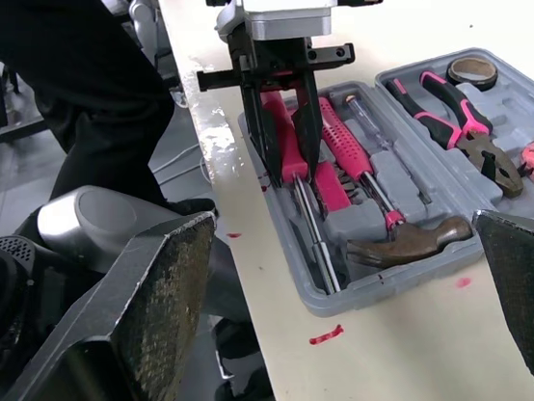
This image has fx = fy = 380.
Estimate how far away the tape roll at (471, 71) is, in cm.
32.7
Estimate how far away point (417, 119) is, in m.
0.301
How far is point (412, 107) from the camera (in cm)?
31.2
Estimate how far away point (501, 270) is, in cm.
9.0
